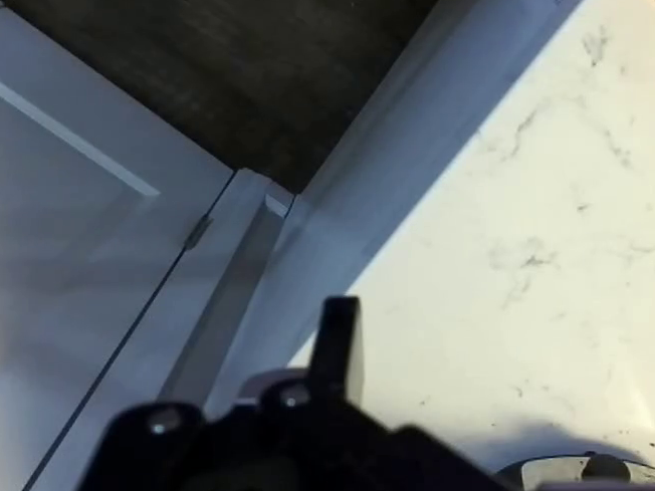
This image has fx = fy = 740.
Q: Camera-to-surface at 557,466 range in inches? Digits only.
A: 17.9
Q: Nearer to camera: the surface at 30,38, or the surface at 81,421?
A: surface at 81,421
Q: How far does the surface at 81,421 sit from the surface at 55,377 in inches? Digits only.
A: 2.4
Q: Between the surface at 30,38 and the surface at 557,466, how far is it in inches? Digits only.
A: 49.2
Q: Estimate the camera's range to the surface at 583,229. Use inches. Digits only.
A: 16.1
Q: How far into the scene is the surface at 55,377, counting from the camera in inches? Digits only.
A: 33.4
